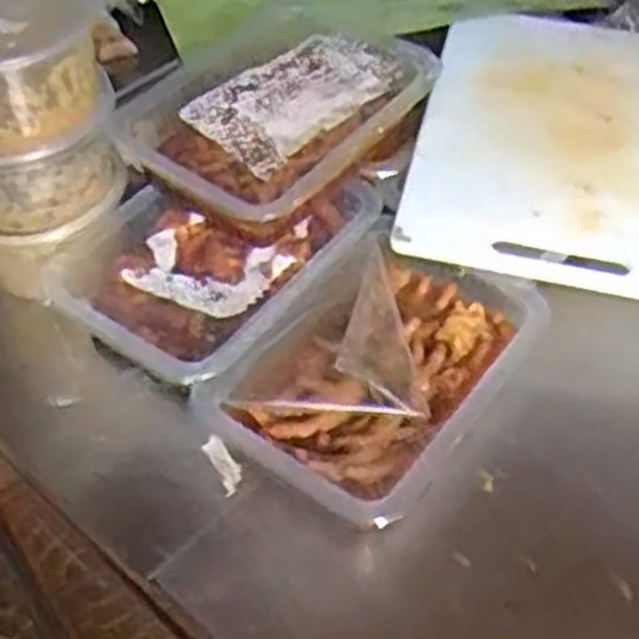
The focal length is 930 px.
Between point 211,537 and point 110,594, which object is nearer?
point 211,537

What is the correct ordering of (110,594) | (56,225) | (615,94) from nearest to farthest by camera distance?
(56,225), (615,94), (110,594)

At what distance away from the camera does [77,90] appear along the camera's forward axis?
0.539 m

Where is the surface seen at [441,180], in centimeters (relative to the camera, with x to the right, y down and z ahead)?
(8.0, -9.1, 60.9)

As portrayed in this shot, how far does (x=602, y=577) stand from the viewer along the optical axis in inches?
19.53

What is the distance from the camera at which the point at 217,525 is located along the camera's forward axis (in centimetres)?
52.2

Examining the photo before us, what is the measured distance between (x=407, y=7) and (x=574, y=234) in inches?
9.73

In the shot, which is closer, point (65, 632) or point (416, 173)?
point (416, 173)

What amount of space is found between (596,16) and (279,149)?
0.333 metres

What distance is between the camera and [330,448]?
0.513 meters

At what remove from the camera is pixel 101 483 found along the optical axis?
604 millimetres

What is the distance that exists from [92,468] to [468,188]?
0.987 feet

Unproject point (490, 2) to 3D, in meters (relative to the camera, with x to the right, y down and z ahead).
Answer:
(0.138, -0.253, 0.753)

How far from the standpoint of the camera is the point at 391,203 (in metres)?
0.612

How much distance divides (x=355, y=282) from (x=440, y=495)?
0.140 m

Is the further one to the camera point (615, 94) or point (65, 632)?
point (65, 632)

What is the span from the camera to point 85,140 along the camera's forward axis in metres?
0.549

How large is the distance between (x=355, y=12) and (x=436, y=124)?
126mm

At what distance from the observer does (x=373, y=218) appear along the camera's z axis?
1.975 ft

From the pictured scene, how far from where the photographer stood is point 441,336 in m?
0.570

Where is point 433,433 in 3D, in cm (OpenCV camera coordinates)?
(6.4, 6.4, 51.4)

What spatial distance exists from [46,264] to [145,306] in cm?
6.6

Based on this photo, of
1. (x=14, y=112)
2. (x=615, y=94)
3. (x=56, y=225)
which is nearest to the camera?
(x=14, y=112)
